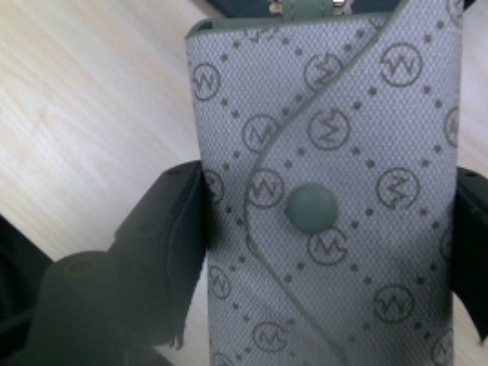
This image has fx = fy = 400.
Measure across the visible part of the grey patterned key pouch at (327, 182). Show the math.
Actual size ≈ 5.1 cm
Edges: (206, 182), (454, 182)
Size in the image = 454 - 206 = 248 px
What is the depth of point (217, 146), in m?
0.083
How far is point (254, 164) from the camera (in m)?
0.080
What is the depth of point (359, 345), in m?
0.082
